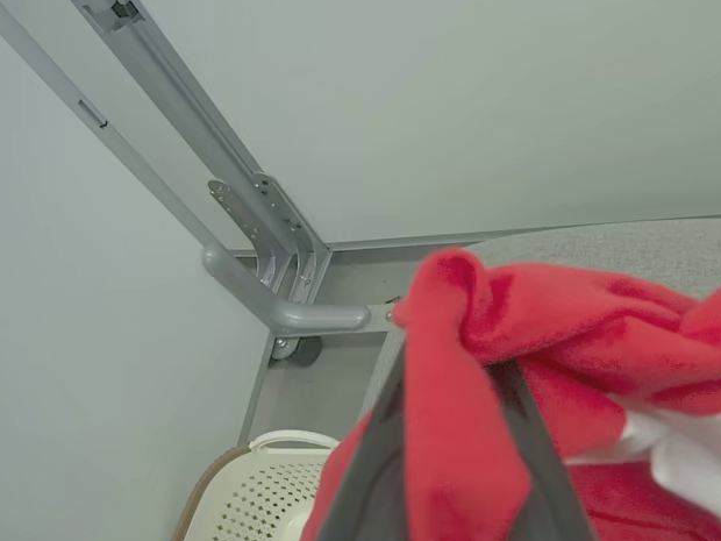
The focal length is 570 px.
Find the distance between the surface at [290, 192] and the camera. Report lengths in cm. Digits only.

78.9

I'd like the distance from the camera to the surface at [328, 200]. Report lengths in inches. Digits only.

30.8

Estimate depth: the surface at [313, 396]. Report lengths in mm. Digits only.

789

